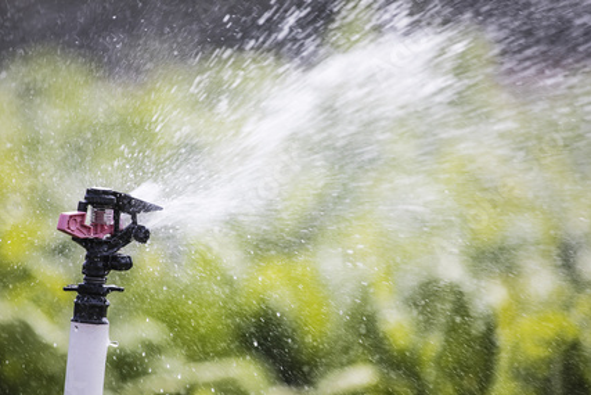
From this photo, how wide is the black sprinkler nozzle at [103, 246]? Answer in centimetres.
Approx. 8.0cm
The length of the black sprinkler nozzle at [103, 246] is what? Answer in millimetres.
Approx. 120mm
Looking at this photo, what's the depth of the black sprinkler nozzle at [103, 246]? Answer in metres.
Approx. 0.866m
